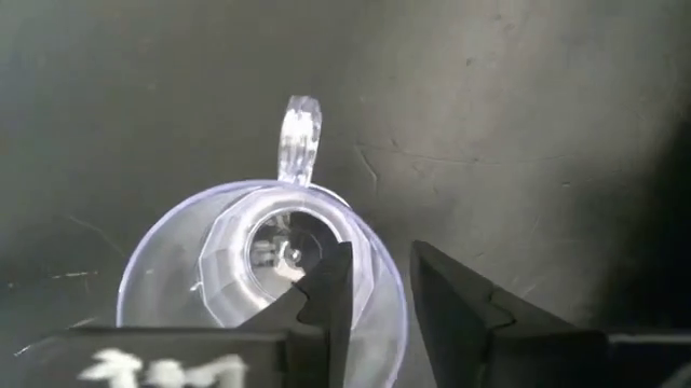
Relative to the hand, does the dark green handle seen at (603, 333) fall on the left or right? I'd need a view that shows the dark green handle, and this one doesn't.
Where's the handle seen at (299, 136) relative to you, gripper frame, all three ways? Move the gripper 34 mm left, 23 mm up and 74 mm forward.
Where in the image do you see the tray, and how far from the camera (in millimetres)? I'd need a view that shows the tray, and this one doesn't.
